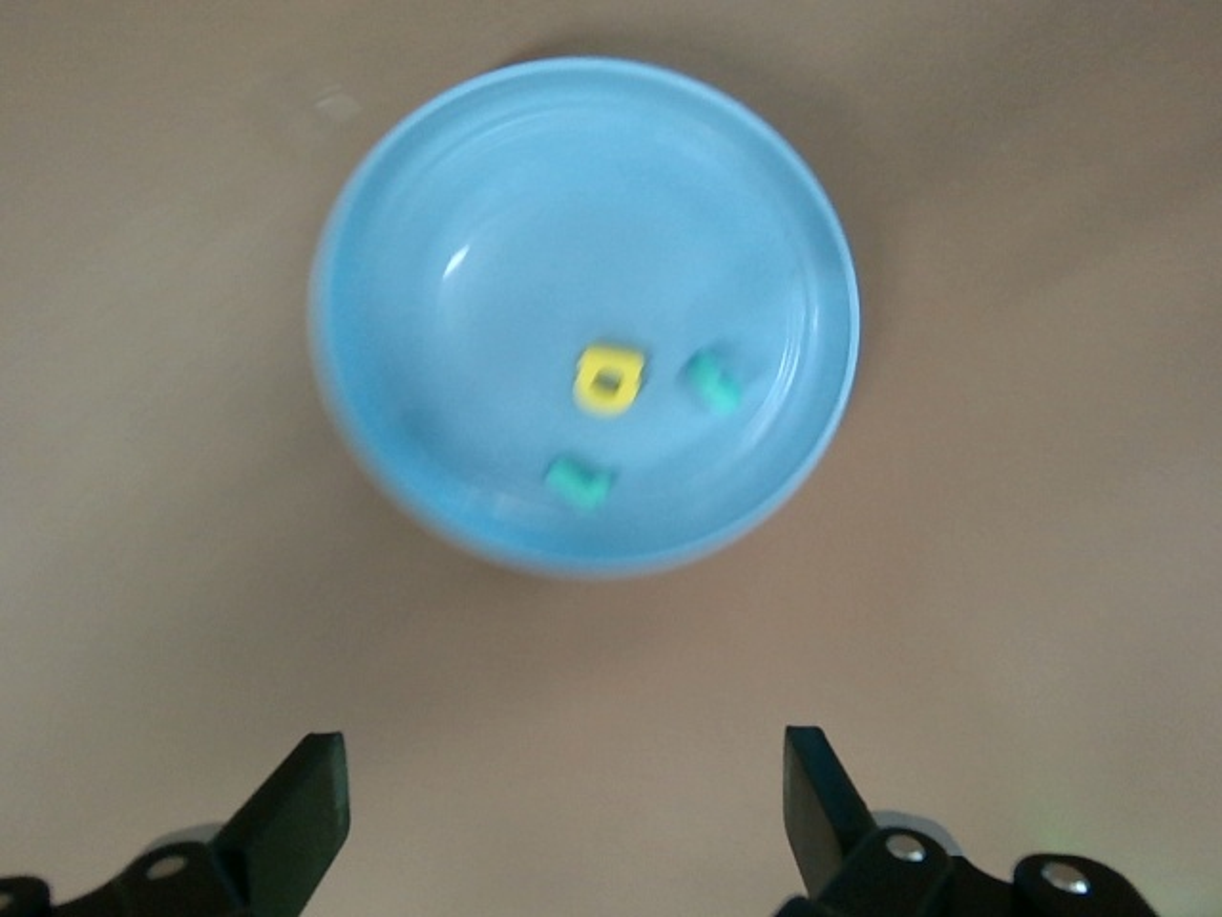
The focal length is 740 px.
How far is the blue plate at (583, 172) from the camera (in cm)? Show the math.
True size ≈ 19.5 cm
Edges: (312, 316), (860, 316)
Size in the image = 860 - 312 = 548 px
Depth = focal length * true size / size in the image = 740 * 19.5 / 548 = 26.3 cm
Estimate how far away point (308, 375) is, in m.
0.30
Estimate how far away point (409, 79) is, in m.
0.25
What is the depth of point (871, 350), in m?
0.29
